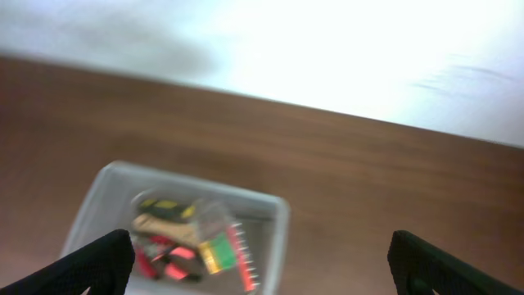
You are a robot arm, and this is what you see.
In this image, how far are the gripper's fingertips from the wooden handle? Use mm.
433 millimeters
